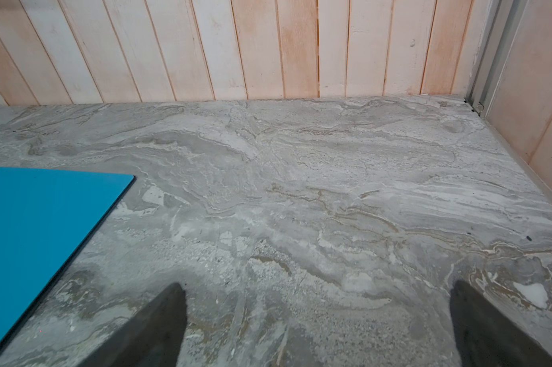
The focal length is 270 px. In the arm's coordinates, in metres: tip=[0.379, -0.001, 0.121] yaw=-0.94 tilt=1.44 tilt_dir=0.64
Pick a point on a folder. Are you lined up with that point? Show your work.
Folder: at (12, 234)
Where the gripper would land if lowered straight down: below the image
Offset right in the image ≈ -0.296 m
Offset up in the image ≈ 0.121 m
Image right, in the arm's axes = (cos(yaw), sin(yaw)) = (cos(-0.94), sin(-0.94)) = (0.590, -0.808)
Image up, in the arm's axes = (-sin(yaw), cos(yaw)) = (0.808, 0.590)
Move = offset right · image right + offset up · image up = -0.296 · (0.590, -0.808) + 0.121 · (0.808, 0.590) = (-0.077, 0.311) m
Goal = tip + move = (0.379, -0.001) + (-0.077, 0.311) = (0.302, 0.310) m
Length of the move = √((-0.077)² + 0.311²) = 0.320 m
Lined up (within 0.02 m)? 0.320 ≥ 0.02, so no
